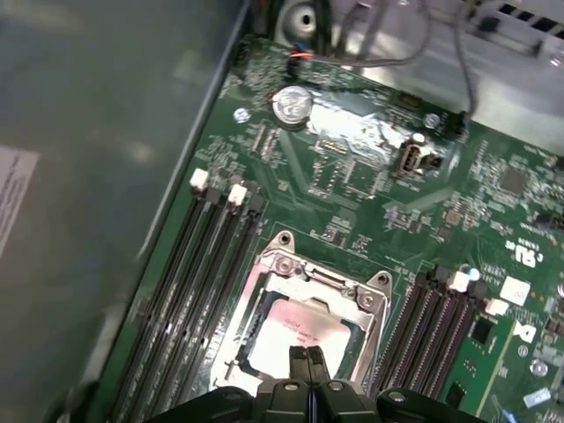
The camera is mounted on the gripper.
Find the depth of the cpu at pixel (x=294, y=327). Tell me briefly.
The cpu at pixel (x=294, y=327) has a depth from the camera of 0.176 m.

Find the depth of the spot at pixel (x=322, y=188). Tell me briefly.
The spot at pixel (x=322, y=188) has a depth from the camera of 0.184 m.

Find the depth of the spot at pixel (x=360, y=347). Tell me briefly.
The spot at pixel (x=360, y=347) has a depth from the camera of 0.178 m.

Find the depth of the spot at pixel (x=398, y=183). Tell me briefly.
The spot at pixel (x=398, y=183) has a depth from the camera of 0.183 m.

